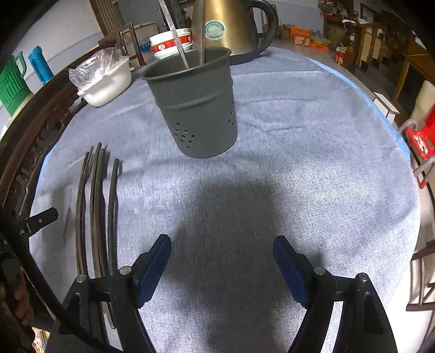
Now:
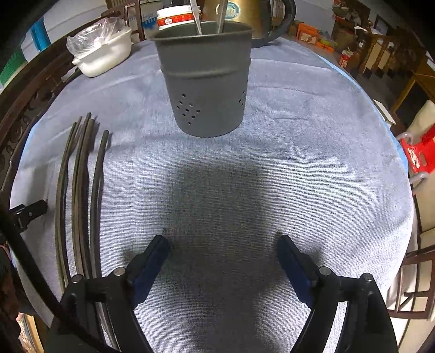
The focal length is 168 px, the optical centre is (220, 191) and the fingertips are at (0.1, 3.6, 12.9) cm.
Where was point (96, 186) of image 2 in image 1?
[112, 209]
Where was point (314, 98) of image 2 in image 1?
[306, 104]
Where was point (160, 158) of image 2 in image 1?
[166, 180]
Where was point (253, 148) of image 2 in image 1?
[246, 163]
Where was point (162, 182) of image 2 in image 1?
[169, 202]
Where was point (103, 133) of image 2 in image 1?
[114, 161]
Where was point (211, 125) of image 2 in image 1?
[207, 146]
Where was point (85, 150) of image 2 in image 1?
[99, 177]
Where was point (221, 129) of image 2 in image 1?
[217, 149]
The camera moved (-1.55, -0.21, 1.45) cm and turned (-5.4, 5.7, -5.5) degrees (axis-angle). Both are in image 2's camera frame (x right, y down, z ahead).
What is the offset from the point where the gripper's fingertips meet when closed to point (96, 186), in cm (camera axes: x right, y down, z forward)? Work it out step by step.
In image 1: (112, 209)
Lens distortion: too large to triangulate
Estimated depth ≈ 13.4 cm
Right of the camera ≈ -12.3 cm
Down from the camera ≈ -0.5 cm
From the fingertips = (right, down, depth) - fingertips = (-12.3, -0.5, 13.4) - (0.1, 3.6, 12.9) = (-12.4, -4.1, 0.5) cm
Between the fingers? no
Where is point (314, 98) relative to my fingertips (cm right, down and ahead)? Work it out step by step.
In image 1: (306, 104)
Lens distortion: too large to triangulate
Estimated depth ≈ 18.8 cm
Right of the camera ≈ 13.8 cm
Down from the camera ≈ -13.7 cm
From the fingertips = (right, down, depth) - fingertips = (13.8, -13.7, 18.8) - (0.1, 3.6, 12.9) = (13.7, -17.3, 5.9) cm
Between the fingers? no
